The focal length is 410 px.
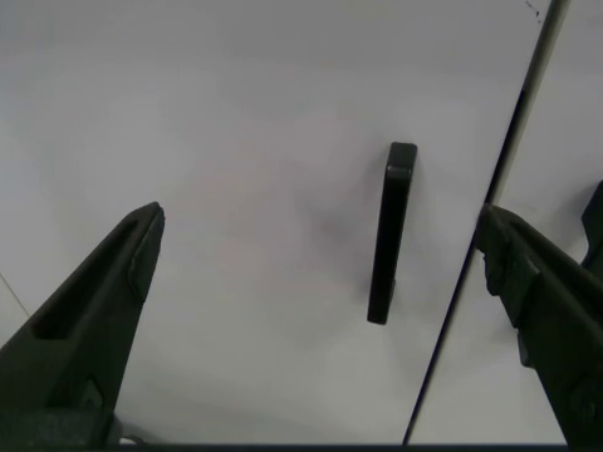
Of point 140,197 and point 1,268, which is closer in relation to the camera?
point 140,197

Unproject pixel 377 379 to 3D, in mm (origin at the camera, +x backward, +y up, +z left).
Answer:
(-302, -114, -56)

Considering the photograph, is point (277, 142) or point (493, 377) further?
point (493, 377)

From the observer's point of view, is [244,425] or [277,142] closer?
[277,142]

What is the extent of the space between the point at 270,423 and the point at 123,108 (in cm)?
33.0

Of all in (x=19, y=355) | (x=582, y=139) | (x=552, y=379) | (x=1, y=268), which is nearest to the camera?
(x=19, y=355)

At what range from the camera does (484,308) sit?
9.04 inches

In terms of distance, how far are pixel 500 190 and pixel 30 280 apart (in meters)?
0.39

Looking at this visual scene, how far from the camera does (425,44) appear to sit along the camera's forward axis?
154mm

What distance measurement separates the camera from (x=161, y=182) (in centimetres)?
23.8

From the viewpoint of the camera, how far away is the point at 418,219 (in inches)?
8.04

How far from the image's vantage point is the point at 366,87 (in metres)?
0.17

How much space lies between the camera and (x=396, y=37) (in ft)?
0.51

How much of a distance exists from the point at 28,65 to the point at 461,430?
1.230 ft

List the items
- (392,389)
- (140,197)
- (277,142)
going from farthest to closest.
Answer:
(392,389) > (140,197) > (277,142)

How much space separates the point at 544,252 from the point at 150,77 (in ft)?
0.60

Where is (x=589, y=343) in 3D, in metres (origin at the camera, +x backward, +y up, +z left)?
(-0.077, -0.022, -0.054)

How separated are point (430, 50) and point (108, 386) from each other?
5.95 inches

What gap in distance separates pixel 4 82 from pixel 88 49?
71mm

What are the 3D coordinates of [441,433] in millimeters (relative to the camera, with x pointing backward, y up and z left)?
(-325, -166, -111)

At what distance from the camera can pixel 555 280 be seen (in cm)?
9.2

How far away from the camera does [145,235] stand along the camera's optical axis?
10.6 centimetres

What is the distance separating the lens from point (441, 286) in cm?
22.8
